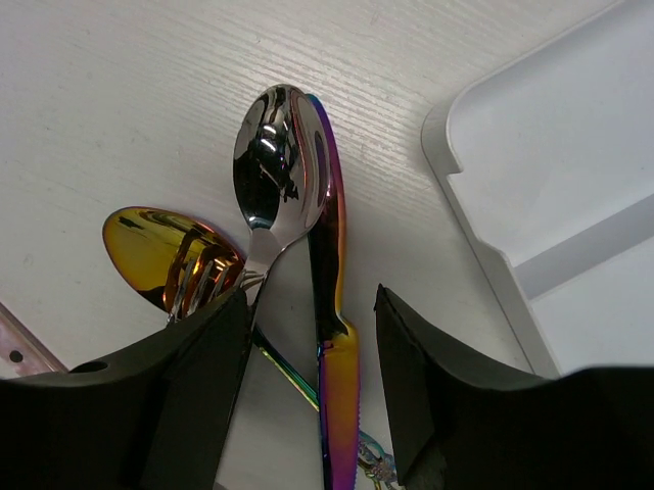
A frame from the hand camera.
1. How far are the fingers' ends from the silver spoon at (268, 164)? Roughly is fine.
5 centimetres
